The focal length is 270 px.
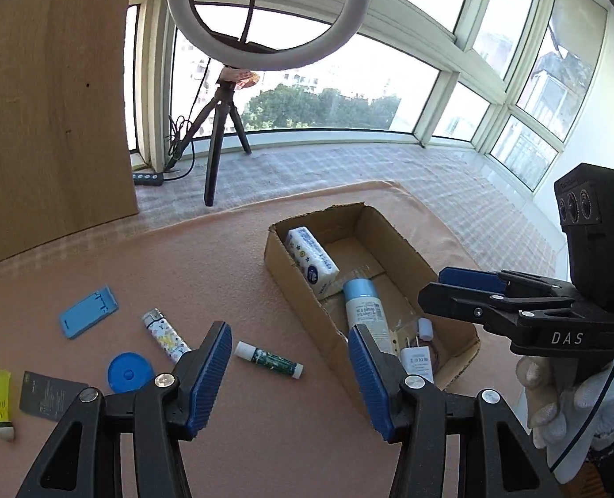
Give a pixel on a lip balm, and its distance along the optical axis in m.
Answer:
(268,358), 0.255 m

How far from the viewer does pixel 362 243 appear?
42.1cm

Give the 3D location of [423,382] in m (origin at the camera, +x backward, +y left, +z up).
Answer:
(-0.074, -0.038, -0.042)

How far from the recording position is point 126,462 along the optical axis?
148 mm

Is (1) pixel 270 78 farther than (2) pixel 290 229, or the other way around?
(1) pixel 270 78

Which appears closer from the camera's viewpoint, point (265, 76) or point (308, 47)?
point (308, 47)

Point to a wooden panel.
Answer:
(32, 109)

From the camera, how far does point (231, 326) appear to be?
283 millimetres

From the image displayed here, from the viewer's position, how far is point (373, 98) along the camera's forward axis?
70.2 centimetres

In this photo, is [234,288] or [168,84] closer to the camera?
[234,288]

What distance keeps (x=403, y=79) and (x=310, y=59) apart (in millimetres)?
566

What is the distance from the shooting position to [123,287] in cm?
27.1

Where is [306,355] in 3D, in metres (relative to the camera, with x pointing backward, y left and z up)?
(-0.284, 0.000, -0.117)

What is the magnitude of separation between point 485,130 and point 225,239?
1581 millimetres

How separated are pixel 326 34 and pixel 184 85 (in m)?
0.274

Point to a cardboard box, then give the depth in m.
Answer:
(302, 291), 0.280 m

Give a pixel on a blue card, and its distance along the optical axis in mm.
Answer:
(88, 316), 227 mm

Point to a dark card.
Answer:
[50, 394]

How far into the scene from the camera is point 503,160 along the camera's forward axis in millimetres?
1254

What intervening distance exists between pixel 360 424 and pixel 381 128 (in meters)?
0.838

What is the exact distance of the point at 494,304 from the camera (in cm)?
11.8

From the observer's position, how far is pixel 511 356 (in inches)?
13.83

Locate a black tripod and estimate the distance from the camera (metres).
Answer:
[218, 144], 0.383 metres
